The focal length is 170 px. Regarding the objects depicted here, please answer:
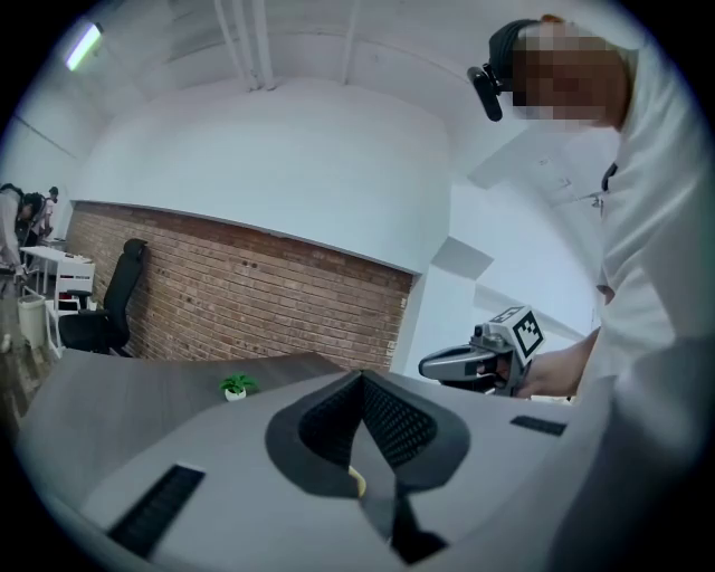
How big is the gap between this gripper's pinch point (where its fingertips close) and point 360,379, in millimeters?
13

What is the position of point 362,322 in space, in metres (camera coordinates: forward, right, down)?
(1.106, 0.036, 0.234)

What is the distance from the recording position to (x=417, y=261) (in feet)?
3.426

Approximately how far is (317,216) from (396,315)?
0.826m

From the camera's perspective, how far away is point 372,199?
100.3 cm

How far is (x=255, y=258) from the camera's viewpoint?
3.286ft

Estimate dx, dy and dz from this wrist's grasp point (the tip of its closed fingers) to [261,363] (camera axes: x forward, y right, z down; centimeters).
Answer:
(57.4, -45.0, 30.2)

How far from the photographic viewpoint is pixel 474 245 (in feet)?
2.859

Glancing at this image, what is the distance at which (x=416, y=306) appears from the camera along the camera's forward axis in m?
1.026

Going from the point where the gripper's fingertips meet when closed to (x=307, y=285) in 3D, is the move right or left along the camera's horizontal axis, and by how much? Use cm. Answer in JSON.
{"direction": "left", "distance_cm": 32.5}

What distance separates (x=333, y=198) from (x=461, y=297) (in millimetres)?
1047

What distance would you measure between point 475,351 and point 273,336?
1.094 m

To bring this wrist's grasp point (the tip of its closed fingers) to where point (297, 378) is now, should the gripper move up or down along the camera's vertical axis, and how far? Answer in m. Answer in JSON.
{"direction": "down", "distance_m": 0.346}

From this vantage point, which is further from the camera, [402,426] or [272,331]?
[272,331]

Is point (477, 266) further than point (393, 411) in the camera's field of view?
Yes

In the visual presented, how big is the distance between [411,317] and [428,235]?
56.6cm

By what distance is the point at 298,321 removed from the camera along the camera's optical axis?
1038mm

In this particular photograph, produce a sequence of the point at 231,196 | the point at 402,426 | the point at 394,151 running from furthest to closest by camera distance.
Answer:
1. the point at 394,151
2. the point at 231,196
3. the point at 402,426

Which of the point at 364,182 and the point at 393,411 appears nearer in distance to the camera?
the point at 393,411

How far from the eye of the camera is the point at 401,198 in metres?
1.038

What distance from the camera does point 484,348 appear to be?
21.4 centimetres

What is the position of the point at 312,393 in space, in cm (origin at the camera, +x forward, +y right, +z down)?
(7.5, -2.3, 5.4)

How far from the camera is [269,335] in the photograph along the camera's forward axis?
1.001m

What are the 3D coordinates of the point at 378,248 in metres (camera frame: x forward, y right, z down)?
(1.000, 0.127, -0.236)

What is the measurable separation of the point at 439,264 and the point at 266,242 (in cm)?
112.5

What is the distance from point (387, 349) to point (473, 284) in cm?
75.5

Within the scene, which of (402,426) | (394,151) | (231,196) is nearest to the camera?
(402,426)
